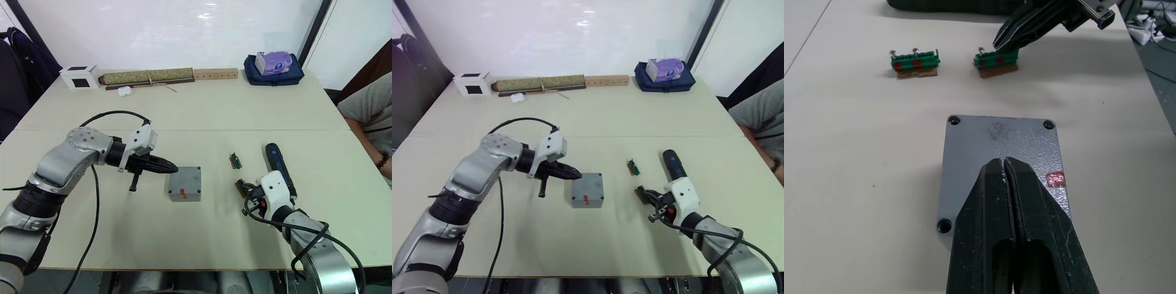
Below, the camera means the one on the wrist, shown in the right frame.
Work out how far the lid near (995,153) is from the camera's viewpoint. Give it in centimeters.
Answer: About 14.3 centimeters
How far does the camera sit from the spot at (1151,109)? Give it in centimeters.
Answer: About 23.9 centimeters
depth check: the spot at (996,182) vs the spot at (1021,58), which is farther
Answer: The spot at (1021,58)
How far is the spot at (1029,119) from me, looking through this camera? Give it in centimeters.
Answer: About 15.5 centimeters
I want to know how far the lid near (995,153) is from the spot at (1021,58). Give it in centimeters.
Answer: About 16.9 centimeters
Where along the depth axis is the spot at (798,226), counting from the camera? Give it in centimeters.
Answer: About 16.3 centimeters
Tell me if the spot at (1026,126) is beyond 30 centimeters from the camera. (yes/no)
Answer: No
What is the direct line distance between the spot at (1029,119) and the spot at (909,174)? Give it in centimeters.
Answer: About 10.0 centimeters
